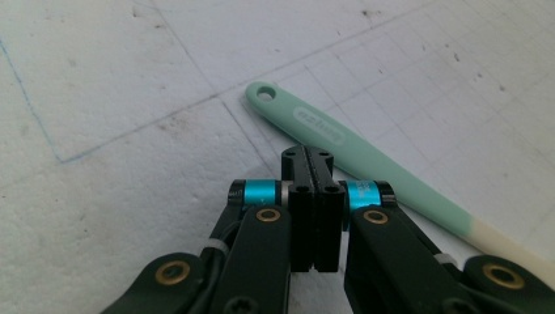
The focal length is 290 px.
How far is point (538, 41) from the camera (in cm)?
18.7
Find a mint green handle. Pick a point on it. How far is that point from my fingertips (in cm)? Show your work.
Where the fingertips would meet: pixel (301, 175), depth ≈ 11.4 cm
Mint green handle: pixel (313, 127), depth ≈ 11.6 cm
Ahead = object depth - fingertip depth = 11.6 - 11.4 = 0.2 cm
Right of the fingertips ≈ 0.5 cm
Down from the fingertips ≈ -1.9 cm
Straight-line distance = √(ahead² + right² + down²) = √(0.2² + 0.5² + (-1.9)²) = 2.0 cm
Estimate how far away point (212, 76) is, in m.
0.13
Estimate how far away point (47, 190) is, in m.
0.10
